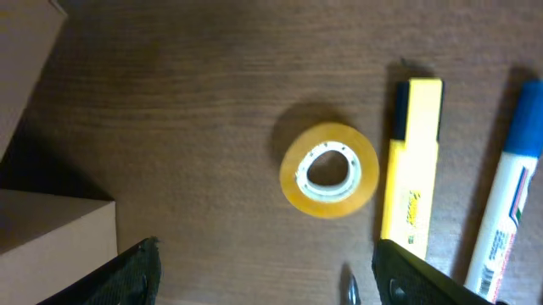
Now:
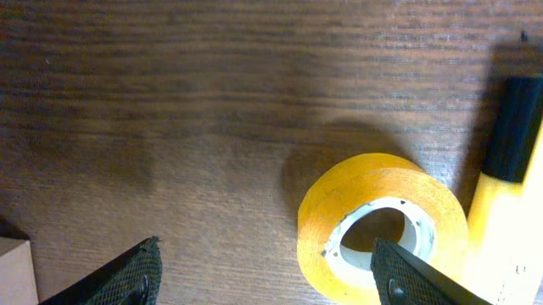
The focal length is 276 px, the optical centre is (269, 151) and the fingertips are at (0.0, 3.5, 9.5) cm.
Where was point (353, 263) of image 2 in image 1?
[316, 196]
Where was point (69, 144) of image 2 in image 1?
[144, 137]
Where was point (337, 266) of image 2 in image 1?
[304, 194]
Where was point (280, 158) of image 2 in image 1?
[271, 137]
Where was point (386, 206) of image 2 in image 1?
[333, 149]
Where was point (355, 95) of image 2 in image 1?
[313, 98]
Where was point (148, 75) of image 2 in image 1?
[192, 93]
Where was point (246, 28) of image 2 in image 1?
[248, 63]
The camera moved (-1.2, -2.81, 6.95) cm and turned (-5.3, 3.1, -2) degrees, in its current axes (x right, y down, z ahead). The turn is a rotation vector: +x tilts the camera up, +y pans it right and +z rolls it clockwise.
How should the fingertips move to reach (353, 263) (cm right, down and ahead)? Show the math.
Match in image 1: (316, 196)
Lens distortion: small
Without the rotation = (316, 196) rotated by (5.3, -3.1, 2) degrees = (299, 171)
Shift in y = 171 − 263 = -92 px
Pixels from centre = 171 − 151 = 20 px
Depth = (focal length × move down − pixels from centre × move ahead) / shift = (276 × (-2.81) − 20 × 6.95) / (-92) = (-775.56 − 139) / (-92) = -914.56 / (-92) = 9.9 cm
Right of the camera = (x − centre x) × depth / focal length = (353 − 269) × 9.9 / 276 = 3.0 cm
Down from the camera = (y − centre y) × depth / focal length = (263 − 151) × 9.9 / 276 = 4.0 cm
Offset = (right, down, depth) − fingertips = (3.0, 4.0, 9.9) − (0.0, 3.5, 9.5) = (3.0, 0.5, 0.4) cm
Between the fingers? maybe
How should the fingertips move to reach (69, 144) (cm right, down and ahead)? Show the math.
Match in image 1: (144, 137)
Lens distortion: small
Without the rotation = (144, 137) rotated by (5.3, -3.1, 2) degrees = (125, 106)
Shift in x = 125 − 69 = 56 px
Pixels from centre = 125 − 269 = -144 px
Depth = (focal length × move right − pixels from centre × move ahead) / shift = (276 × (-1.2) − (-144) × 6.95) / 56 = (-331.2 − (-1000.8)) / 56 = 669.6 / 56 = 12.0 cm
Right of the camera = (x − centre x) × depth / focal length = (69 − 269) × 12.0 / 276 = -8.7 cm
Down from the camera = (y − centre y) × depth / focal length = (144 − 151) × 12.0 / 276 = -0.3 cm
Offset = (right, down, depth) − fingertips = (-8.7, -0.3, 12.0) − (0.0, 3.5, 9.5) = (-8.7, -3.8, 2.5) cm
Between the fingers? no
